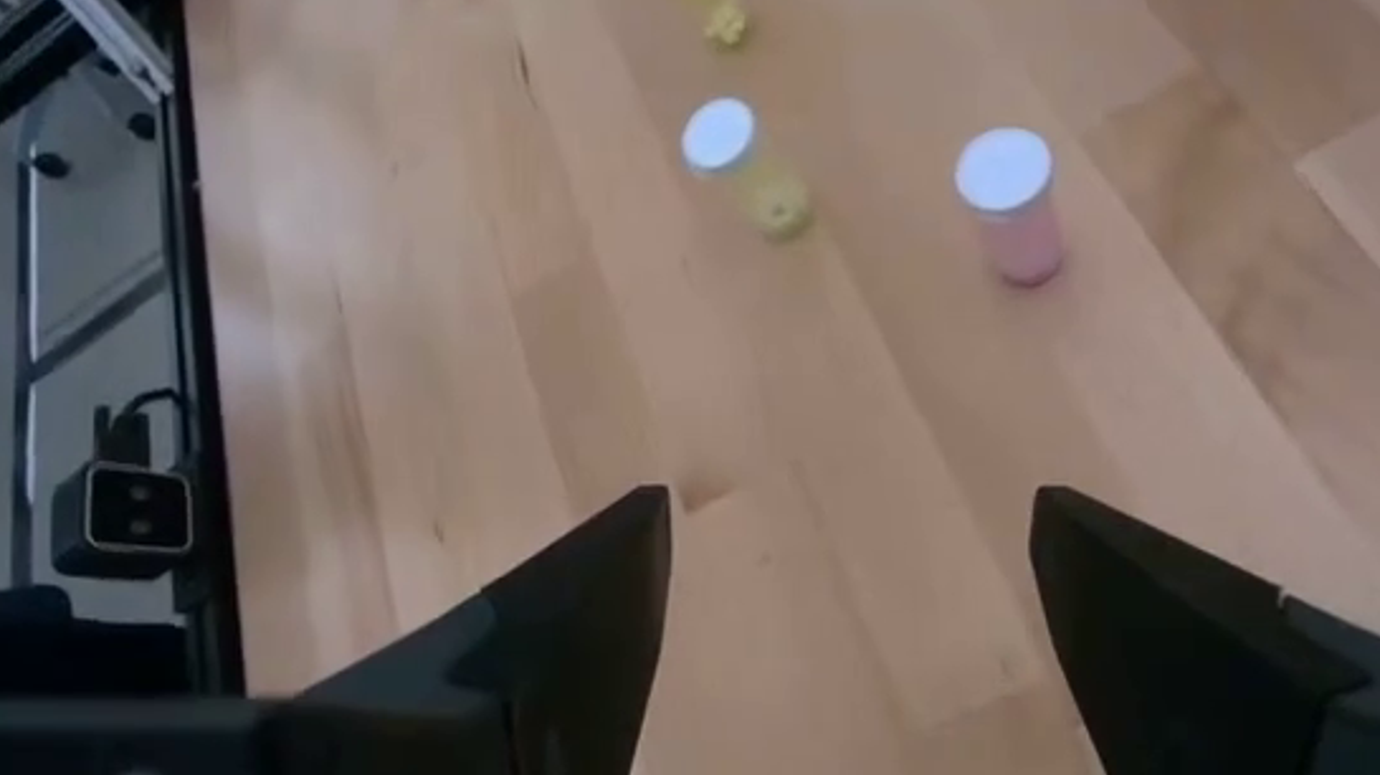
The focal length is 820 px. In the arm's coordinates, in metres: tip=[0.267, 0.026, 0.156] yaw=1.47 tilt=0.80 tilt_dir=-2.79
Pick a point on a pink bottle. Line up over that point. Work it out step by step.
Pink bottle: at (1003, 165)
Spot straight below the gripper: (1029, 605)
Gap right in the picture ~ 0.014 m, after correcting for the viewing angle (in raw pixels, the point is left of the landing spot)
Gap up in the picture ~ 0.115 m
Picture right, in the arm's axes = (cos(yaw), sin(yaw)) = (cos(1.47), sin(1.47)) = (0.101, 0.995)
Picture up, in the arm's axes = (-sin(yaw), cos(yaw)) = (-0.995, 0.101)
Move = gap right * picture right + gap up * picture up = 0.014 * (0.101, 0.995) + 0.115 * (-0.995, 0.101) = (-0.113, 0.026) m
Goal = tip + move = (0.267, 0.026) + (-0.113, 0.026) = (0.154, 0.052) m
Length of the move = sqrt((-0.113)**2 + 0.026**2) = 0.116 m
Lined up already (within 0.02 m)? 0.116 >= 0.02, so no
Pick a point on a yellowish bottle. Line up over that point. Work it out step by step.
Yellowish bottle: at (727, 155)
Spot straight below the gripper: (1029, 605)
Gap right in the picture ~ -0.072 m
Gap up in the picture ~ 0.140 m
Picture right, in the arm's axes = (cos(yaw), sin(yaw)) = (cos(1.47), sin(1.47)) = (0.101, 0.995)
Picture up, in the arm's axes = (-sin(yaw), cos(yaw)) = (-0.995, 0.101)
Move = gap right * picture right + gap up * picture up = -0.072 * (0.101, 0.995) + 0.140 * (-0.995, 0.101) = (-0.147, -0.057) m
Goal = tip + move = (0.267, 0.026) + (-0.147, -0.057) = (0.120, -0.031) m
Length of the move = sqrt((-0.147)**2 + (-0.057)**2) = 0.158 m
Lined up already (within 0.02 m)? 0.158 >= 0.02, so no
